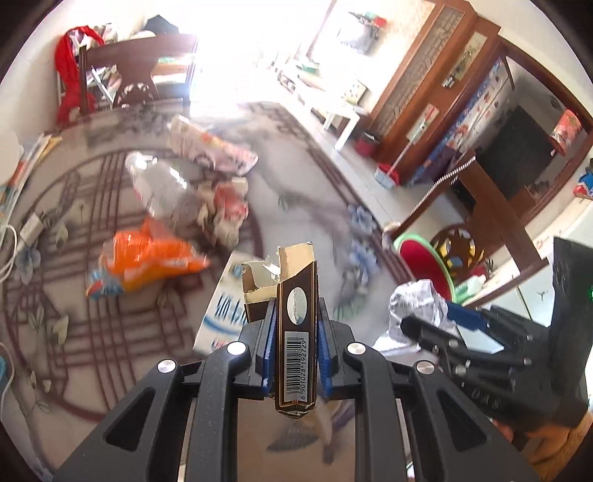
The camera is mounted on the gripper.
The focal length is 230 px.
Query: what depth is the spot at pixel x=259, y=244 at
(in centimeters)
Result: 29.7 cm
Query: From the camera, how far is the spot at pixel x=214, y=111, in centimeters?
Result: 46.7 cm
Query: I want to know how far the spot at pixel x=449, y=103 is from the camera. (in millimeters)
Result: 1445 mm
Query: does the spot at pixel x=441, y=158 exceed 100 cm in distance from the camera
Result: yes
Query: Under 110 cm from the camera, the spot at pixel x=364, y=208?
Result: yes
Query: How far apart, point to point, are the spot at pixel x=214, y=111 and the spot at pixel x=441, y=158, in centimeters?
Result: 263.0 cm
